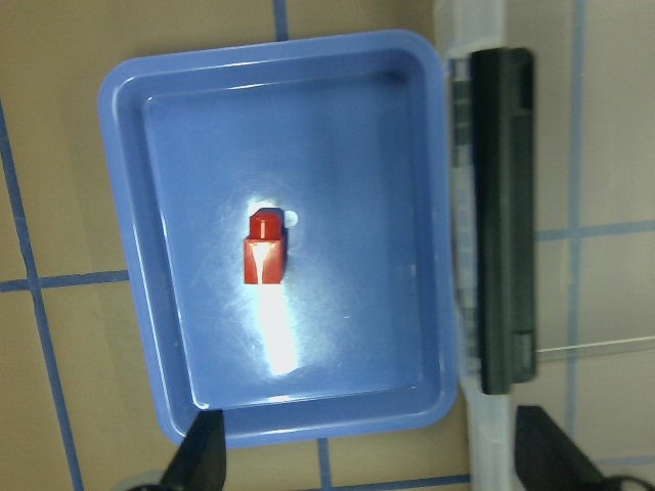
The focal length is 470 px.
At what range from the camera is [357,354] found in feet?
1.42

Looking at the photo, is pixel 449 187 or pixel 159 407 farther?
pixel 159 407

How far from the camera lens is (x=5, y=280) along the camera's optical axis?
1.357 ft

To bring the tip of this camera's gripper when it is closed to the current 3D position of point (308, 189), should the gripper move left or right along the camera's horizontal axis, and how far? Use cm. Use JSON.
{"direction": "left", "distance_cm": 3.1}

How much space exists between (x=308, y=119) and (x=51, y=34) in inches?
8.39

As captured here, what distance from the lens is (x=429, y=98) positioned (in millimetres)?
359

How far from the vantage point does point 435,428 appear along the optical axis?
17.79 inches

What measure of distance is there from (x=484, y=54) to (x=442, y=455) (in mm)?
378

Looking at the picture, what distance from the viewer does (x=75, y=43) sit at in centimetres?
37.6

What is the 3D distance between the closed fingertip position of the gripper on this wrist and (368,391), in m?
0.29

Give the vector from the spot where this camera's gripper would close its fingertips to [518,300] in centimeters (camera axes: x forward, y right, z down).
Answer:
(9.0, 8.7, -3.0)

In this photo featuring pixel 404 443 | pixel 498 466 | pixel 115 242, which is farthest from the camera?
pixel 404 443

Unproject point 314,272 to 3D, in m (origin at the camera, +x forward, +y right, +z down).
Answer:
(0.417, -0.014, 0.022)

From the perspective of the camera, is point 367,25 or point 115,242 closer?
point 367,25

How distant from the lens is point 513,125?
0.752ft

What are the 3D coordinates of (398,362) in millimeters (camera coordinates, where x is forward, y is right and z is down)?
(436, 63, 106)

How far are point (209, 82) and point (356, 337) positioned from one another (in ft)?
0.82

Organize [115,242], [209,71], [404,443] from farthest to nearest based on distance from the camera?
[404,443] → [115,242] → [209,71]

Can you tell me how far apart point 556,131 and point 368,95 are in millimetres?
160

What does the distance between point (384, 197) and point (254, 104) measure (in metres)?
0.13

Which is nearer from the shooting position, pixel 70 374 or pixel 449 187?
pixel 449 187

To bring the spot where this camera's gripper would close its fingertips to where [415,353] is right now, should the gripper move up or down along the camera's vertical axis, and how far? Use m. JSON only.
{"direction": "down", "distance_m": 0.040}

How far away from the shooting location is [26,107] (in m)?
0.39

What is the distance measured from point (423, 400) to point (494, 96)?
0.955ft

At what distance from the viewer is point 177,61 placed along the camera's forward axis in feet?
1.18

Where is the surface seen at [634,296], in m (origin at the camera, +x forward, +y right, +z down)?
(0.427, 0.274, 0.044)

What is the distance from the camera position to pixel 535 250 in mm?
249
